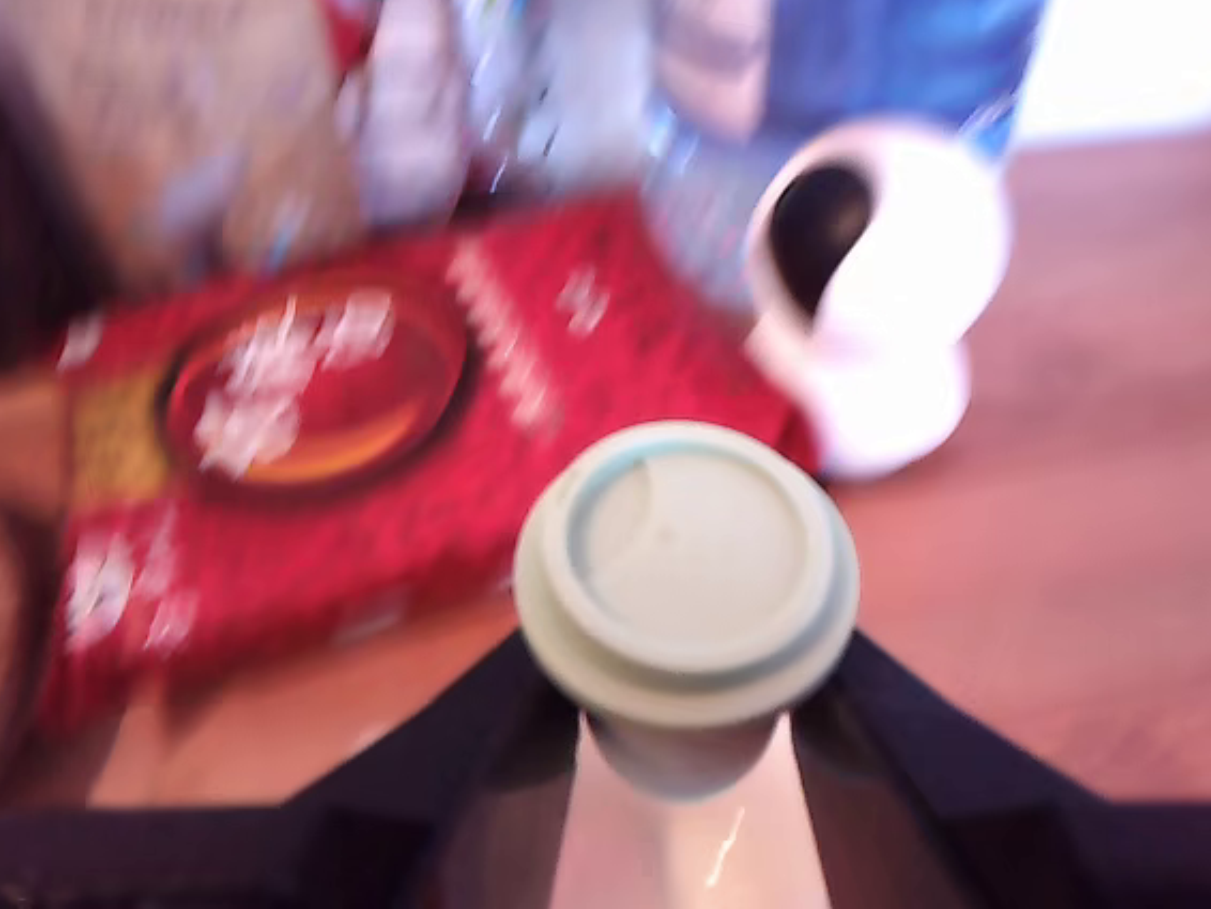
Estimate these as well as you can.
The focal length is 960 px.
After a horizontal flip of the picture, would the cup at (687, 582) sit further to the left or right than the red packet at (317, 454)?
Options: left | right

left

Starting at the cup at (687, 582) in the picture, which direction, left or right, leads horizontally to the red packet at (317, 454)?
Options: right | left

left

